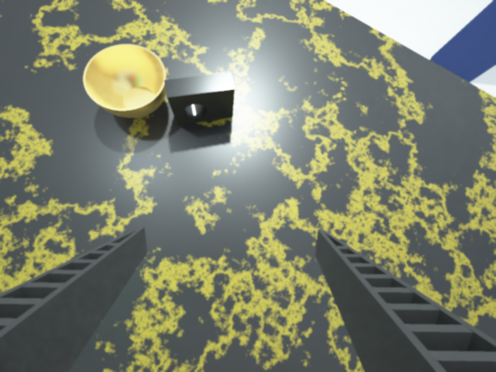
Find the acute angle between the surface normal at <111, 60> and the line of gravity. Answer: around 76 degrees
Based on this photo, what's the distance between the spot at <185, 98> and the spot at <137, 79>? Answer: around 5 inches
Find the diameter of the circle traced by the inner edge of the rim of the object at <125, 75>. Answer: around 4 inches
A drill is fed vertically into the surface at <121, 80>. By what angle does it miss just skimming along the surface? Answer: around 42 degrees
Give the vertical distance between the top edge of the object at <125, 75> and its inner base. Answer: around 2 inches
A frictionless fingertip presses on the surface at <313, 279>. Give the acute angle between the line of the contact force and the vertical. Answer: around 0 degrees
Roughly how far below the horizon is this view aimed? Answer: around 74 degrees
